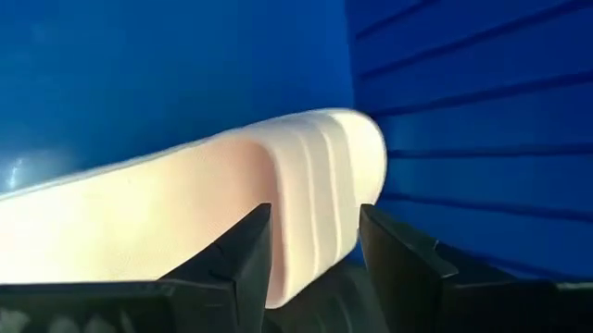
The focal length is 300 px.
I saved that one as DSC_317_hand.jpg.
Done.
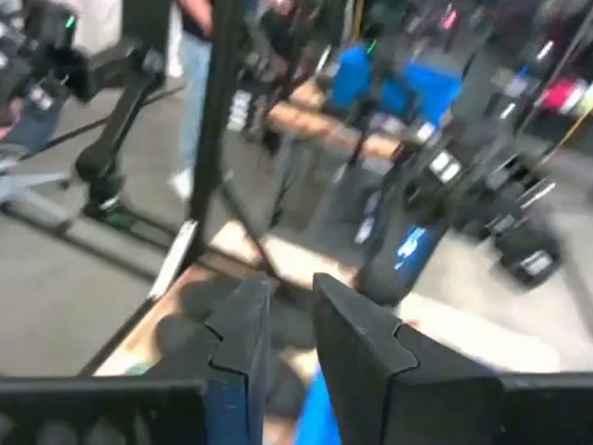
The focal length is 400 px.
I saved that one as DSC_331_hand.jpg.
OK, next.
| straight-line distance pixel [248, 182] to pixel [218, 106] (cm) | 191.9 |
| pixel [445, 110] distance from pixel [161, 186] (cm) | 168.3 |
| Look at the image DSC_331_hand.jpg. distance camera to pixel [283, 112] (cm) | 171.2 |
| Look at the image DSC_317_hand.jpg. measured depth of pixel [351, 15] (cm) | 23.9 |
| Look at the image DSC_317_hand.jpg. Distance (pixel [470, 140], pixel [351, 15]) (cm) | 13.7 |
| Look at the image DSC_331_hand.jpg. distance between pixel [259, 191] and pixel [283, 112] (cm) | 83.2 |
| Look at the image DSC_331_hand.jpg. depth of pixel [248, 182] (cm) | 253.8 |
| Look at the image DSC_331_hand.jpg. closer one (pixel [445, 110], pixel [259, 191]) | pixel [445, 110] |
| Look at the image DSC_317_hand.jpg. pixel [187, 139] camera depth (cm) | 17.5 |
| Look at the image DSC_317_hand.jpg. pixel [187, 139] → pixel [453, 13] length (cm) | 17.2 |
